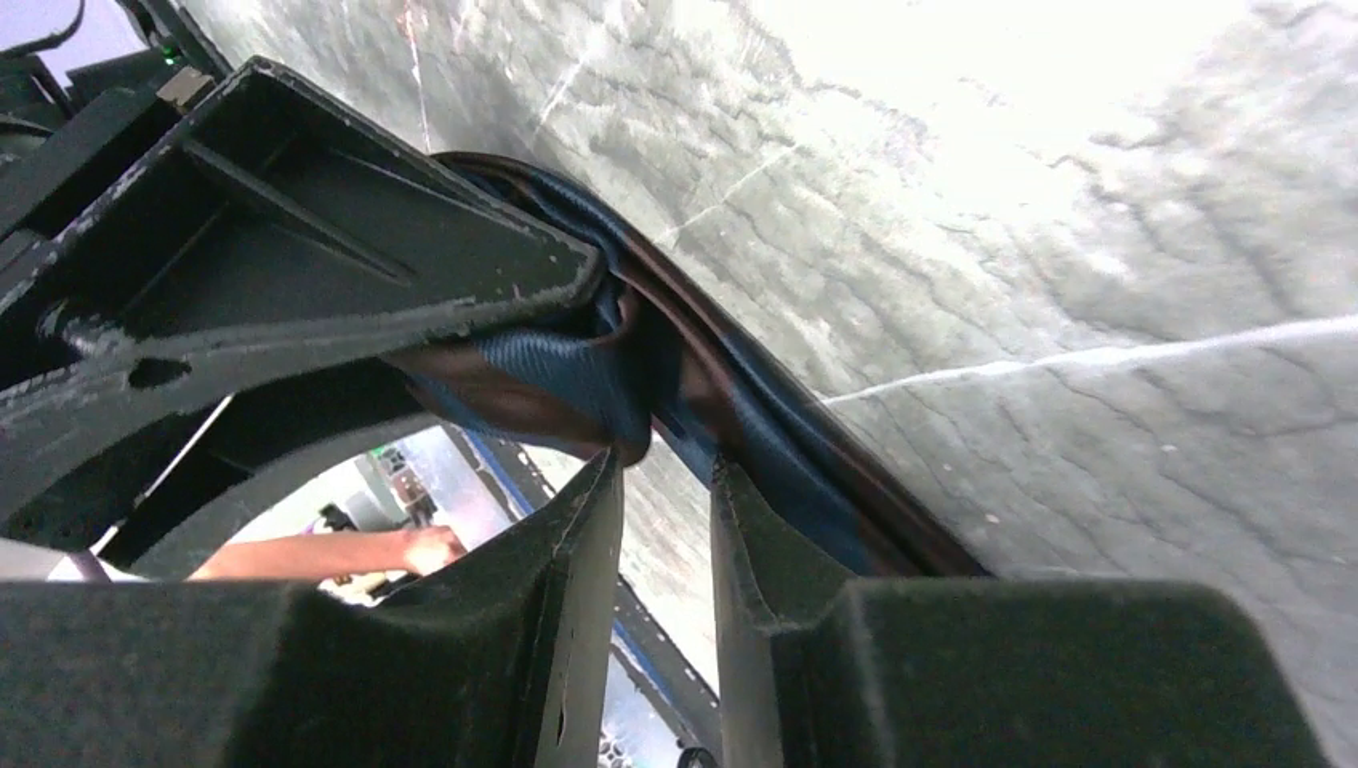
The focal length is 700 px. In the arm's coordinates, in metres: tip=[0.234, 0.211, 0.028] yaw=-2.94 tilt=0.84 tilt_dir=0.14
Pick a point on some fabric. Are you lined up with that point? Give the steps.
Fabric: at (642, 364)
Spot straight below the gripper: (702, 440)
Gap right in the image ≈ -0.015 m
Gap up in the image ≈ 0.015 m
Image right, in the arm's axes = (cos(yaw), sin(yaw)) = (cos(-2.94), sin(-2.94)) = (-0.980, -0.200)
Image up, in the arm's axes = (-sin(yaw), cos(yaw)) = (0.200, -0.980)
Move = gap right × image right + gap up × image up = -0.015 × (-0.980, -0.200) + 0.015 × (0.200, -0.980) = (0.018, -0.012) m
Target = tip + move = (0.234, 0.211) + (0.018, -0.012) = (0.252, 0.199) m
Length of the move = √(0.018² + (-0.012)²) = 0.022 m
Lined up (within 0.02 m)? 0.022 ≥ 0.02, so no
